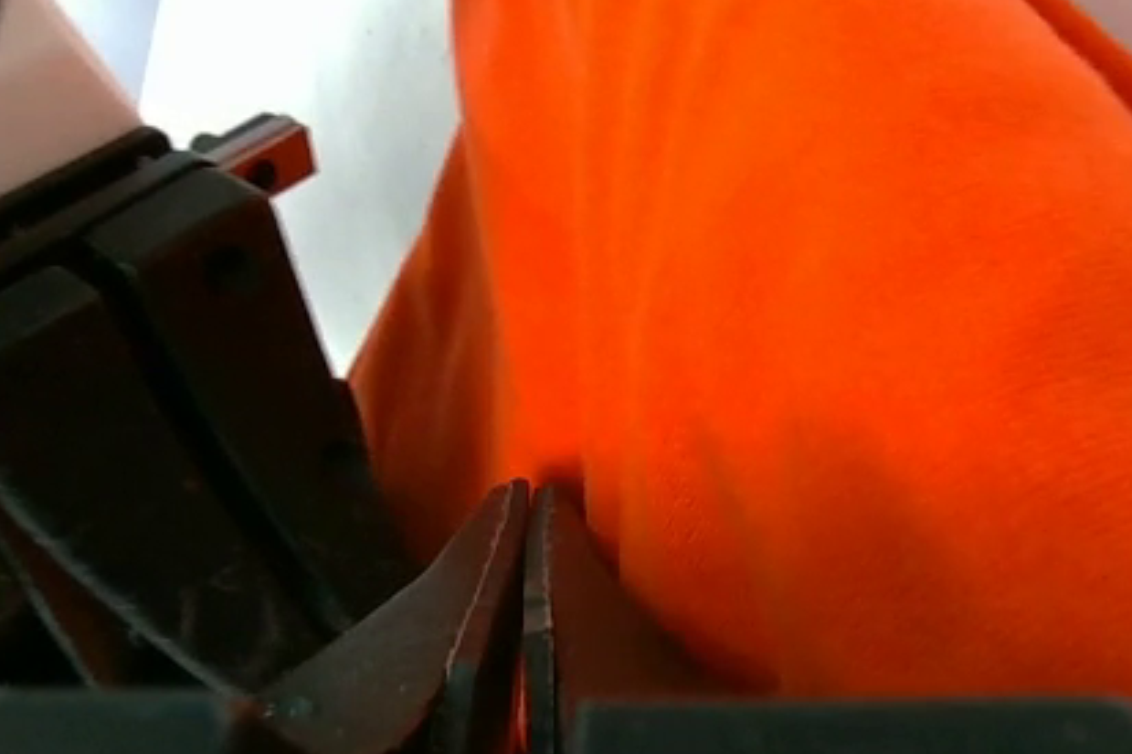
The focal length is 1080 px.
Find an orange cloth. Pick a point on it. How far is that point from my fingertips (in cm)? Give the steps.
Where the fingertips would meet: at (530, 503), depth ~ 14.9 cm
Orange cloth: at (938, 360), depth ~ 9.2 cm
Ahead = object depth - fingertip depth = 9.2 - 14.9 = -5.7 cm
Right of the fingertips ~ 3.7 cm
Down from the fingertips ~ -1.9 cm
Total distance = sqrt(ahead**2 + right**2 + down**2) = sqrt((-5.7)**2 + 3.7**2 + (-1.9)**2) = 7.1 cm
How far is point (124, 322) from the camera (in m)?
0.142
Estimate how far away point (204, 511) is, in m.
0.145
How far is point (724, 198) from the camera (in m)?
0.114
